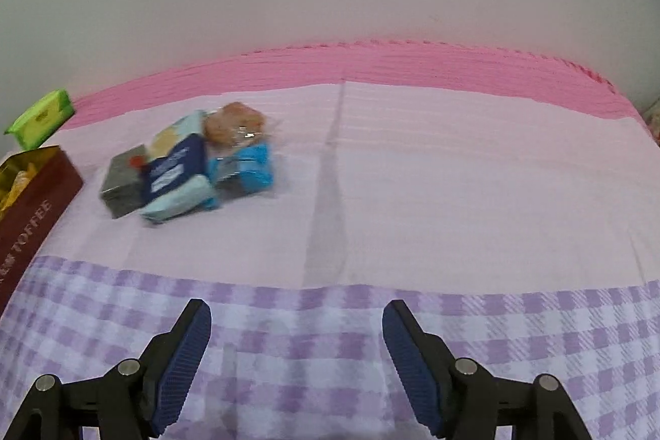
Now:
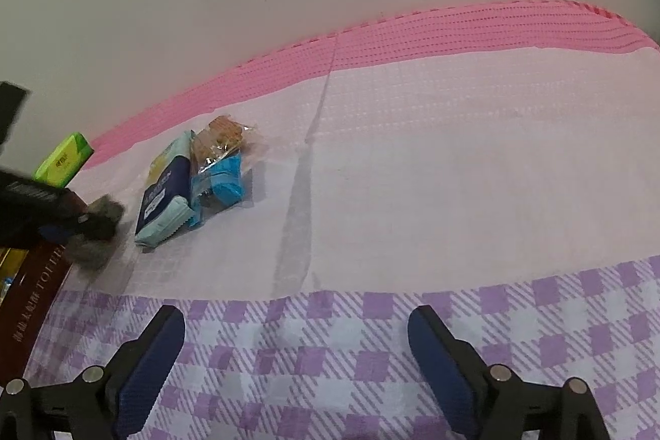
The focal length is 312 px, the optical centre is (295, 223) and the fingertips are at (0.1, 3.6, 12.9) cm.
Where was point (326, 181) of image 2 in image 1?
[351, 185]
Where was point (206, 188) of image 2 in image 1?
[234, 171]
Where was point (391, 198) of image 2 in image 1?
[413, 210]
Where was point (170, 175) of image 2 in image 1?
[186, 151]
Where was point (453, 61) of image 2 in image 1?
[460, 97]
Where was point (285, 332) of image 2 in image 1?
[323, 320]
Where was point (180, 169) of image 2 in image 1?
[196, 147]
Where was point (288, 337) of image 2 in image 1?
[327, 324]
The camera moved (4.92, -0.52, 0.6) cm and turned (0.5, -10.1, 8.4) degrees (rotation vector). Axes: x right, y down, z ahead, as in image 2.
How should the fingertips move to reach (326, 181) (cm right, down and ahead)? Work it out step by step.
In image 1: (351, 185)
Lens distortion: small
Corrected for the turn = (351, 185) rotated by (-0.5, 10.1, -8.4) degrees = (404, 174)
Disparity in x = 404 − 326 = 78 px
Pixels from centre = 404 − 295 = 109 px
Depth = (focal length × move right − pixels from centre × move ahead) / disparity = (312 × 4.92 − 109 × 0.6) / 78 = (1535.04 − 65.4) / 78 = 1469.64 / 78 = 18.8 cm
Right of the camera = (x − centre x) × depth / focal length = (326 − 295) × 18.8 / 312 = 1.9 cm
Down from the camera = (y − centre y) × depth / focal length = (181 − 223) × 18.8 / 312 = -2.5 cm
Offset = (right, down, depth) − fingertips = (1.9, -2.5, 18.8) − (0.1, 3.6, 12.9) = (1.8, -6.1, 5.9) cm
Between the fingers? no
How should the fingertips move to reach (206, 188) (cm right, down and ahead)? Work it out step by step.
In image 1: (234, 171)
Lens distortion: small
Corrected for the turn = (234, 171) rotated by (-0.5, 10.1, -8.4) degrees = (283, 180)
Disparity in x = 283 − 206 = 77 px
Pixels from centre = 283 − 295 = -12 px
Depth = (focal length × move right − pixels from centre × move ahead) / disparity = (312 × 4.92 − (-12) × 0.6) / 77 = (1535.04 − (-7.2)) / 77 = 1542.24 / 77 = 20.0 cm
Right of the camera ≈ -5.9 cm
Down from the camera ≈ -2.3 cm
Offset = (right, down, depth) − fingertips = (-5.9, -2.3, 20.0) − (0.1, 3.6, 12.9) = (-6.0, -5.9, 7.1) cm
Between the fingers? no
